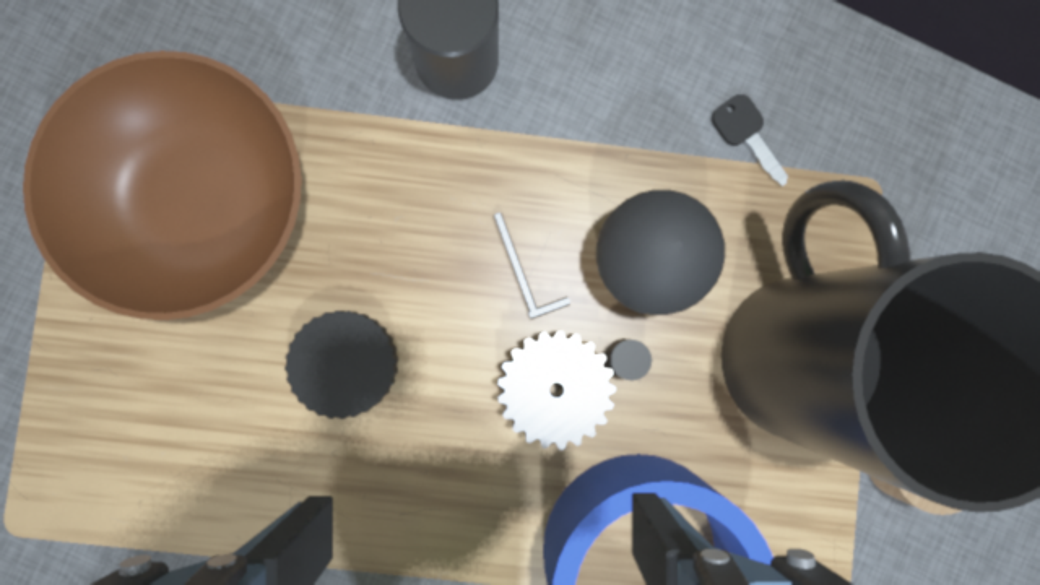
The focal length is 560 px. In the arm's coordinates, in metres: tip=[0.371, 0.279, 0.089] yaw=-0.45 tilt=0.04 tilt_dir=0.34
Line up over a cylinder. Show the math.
Cylinder: pixel (452, 44)
Going straight down, the gripper lands at: (491, 421)
Gap right in the image ~ -0.015 m
Gap up in the image ~ 0.164 m
Image right, in the arm's axes = (cos(yaw), sin(yaw)) = (cos(-0.45), sin(-0.45)) = (0.900, -0.435)
Image up, in the arm's axes = (-sin(yaw), cos(yaw)) = (0.435, 0.900)
Move = gap right * image right + gap up * image up = -0.015 * (0.900, -0.435) + 0.164 * (0.435, 0.900) = (0.058, 0.154) m
New position = tip + move = (0.371, 0.279) + (0.058, 0.154) = (0.429, 0.433) m
Length of the move = sqrt(0.058**2 + 0.154**2) = 0.165 m
Lined up before the move (within 0.02 m)? 0.165 >= 0.02, so no
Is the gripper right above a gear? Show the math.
Gear: pixel (566, 403)
Going straight down, the gripper lands at: (491, 421)
Gap right in the image ~ 0.035 m
Gap up in the image ~ 0.011 m
Image right, in the arm's axes = (cos(yaw), sin(yaw)) = (cos(-0.45), sin(-0.45)) = (0.900, -0.435)
Image up, in the arm's axes = (-sin(yaw), cos(yaw)) = (0.435, 0.900)
Move = gap right * image right + gap up * image up = 0.035 * (0.900, -0.435) + 0.011 * (0.435, 0.900) = (0.036, -0.005) m
New position = tip + move = (0.371, 0.279) + (0.036, -0.005) = (0.407, 0.274) m
Length of the move = sqrt(0.036**2 + (-0.005)**2) = 0.036 m
Lined up (within 0.02 m)? 0.036 >= 0.02, so no
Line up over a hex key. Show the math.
Hex key: pixel (522, 277)
Going straight down, the gripper lands at: (491, 421)
Gap right in the image ~ 0.016 m
Gap up in the image ~ 0.070 m
Image right, in the arm's axes = (cos(yaw), sin(yaw)) = (cos(-0.45), sin(-0.45)) = (0.900, -0.435)
Image up, in the arm's axes = (-sin(yaw), cos(yaw)) = (0.435, 0.900)
Move = gap right * image right + gap up * image up = 0.016 * (0.900, -0.435) + 0.070 * (0.435, 0.900) = (0.045, 0.056) m
New position = tip + move = (0.371, 0.279) + (0.045, 0.056) = (0.416, 0.335) m
Length of the move = sqrt(0.045**2 + 0.056**2) = 0.072 m
Lined up before the move (within 0.02 m)? 0.072 >= 0.02, so no
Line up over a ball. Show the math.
Ball: pixel (660, 252)
Going straight down, the gripper lands at: (491, 421)
Gap right in the image ~ 0.069 m
Gap up in the image ~ 0.076 m
Image right, in the arm's axes = (cos(yaw), sin(yaw)) = (cos(-0.45), sin(-0.45)) = (0.900, -0.435)
Image up, in the arm's axes = (-sin(yaw), cos(yaw)) = (0.435, 0.900)
Move = gap right * image right + gap up * image up = 0.069 * (0.900, -0.435) + 0.076 * (0.435, 0.900) = (0.095, 0.038) m
New position = tip + move = (0.371, 0.279) + (0.095, 0.038) = (0.466, 0.317) m
Length of the move = sqrt(0.095**2 + 0.038**2) = 0.102 m
Lined up before the move (within 0.02 m)? 0.102 >= 0.02, so no
